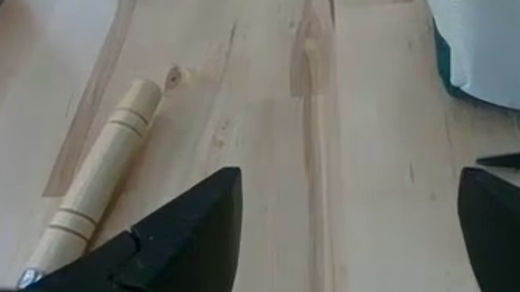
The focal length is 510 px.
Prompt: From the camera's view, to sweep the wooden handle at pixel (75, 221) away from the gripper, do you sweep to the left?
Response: yes

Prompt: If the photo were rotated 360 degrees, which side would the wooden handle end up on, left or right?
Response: left

